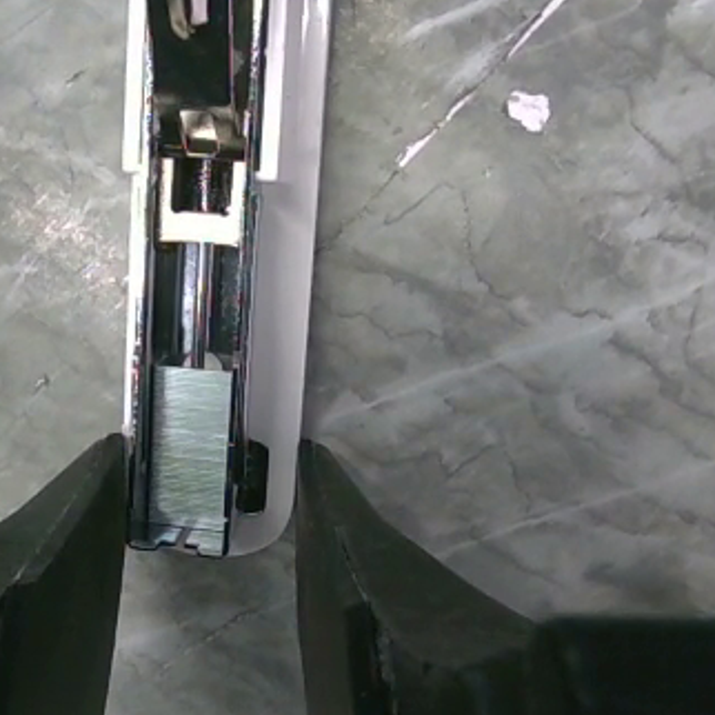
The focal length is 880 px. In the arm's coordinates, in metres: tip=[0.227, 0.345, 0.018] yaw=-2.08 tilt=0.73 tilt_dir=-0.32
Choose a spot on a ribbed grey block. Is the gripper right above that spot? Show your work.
Ribbed grey block: at (192, 400)
Spot straight below the gripper: (208, 465)
Error right in the image ≈ 0.001 m
Error up in the image ≈ 0.014 m
Image right, in the arm's axes = (cos(yaw), sin(yaw)) = (cos(-2.08), sin(-2.08)) = (-0.487, -0.873)
Image up, in the arm's axes = (-sin(yaw), cos(yaw)) = (0.873, -0.487)
Move = error right × image right + error up × image up = 0.001 × (-0.487, -0.873) + 0.014 × (0.873, -0.487) = (0.012, -0.008) m
Target = tip + move = (0.227, 0.345) + (0.012, -0.008) = (0.239, 0.337) m
Distance to move = √(0.012² + (-0.008)²) = 0.014 m
Lined up (within 0.02 m)? 0.014 < 0.02, so yes
